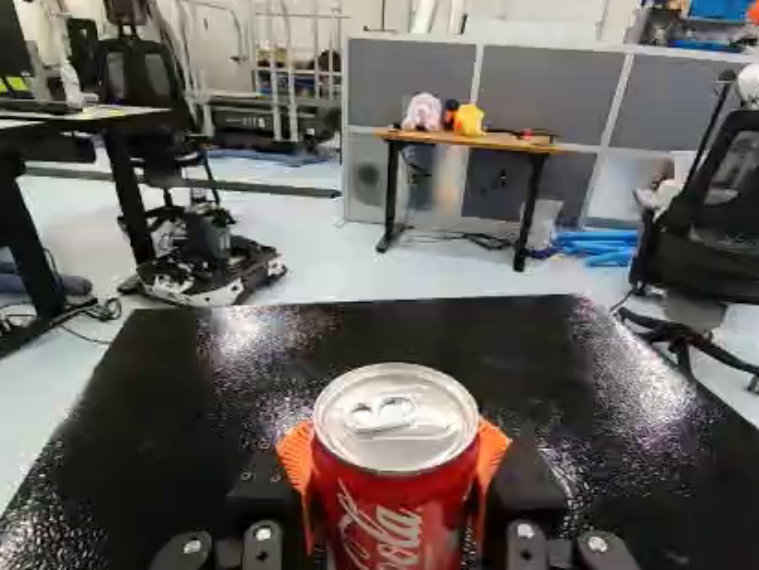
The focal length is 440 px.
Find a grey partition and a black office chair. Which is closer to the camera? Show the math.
Grey partition: at (537, 78), depth: about 258.1 cm
Black office chair: at (743, 197), depth: about 140.6 cm
Compare the depths: 140.6 < 258.1
Closer: black office chair
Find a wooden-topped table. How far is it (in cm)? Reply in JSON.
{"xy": [504, 142], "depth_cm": 232.2}
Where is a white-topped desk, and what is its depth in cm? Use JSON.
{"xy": [125, 120], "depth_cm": 164.9}
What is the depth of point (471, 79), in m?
2.66
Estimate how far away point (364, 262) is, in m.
2.68
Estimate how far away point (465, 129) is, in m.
2.46
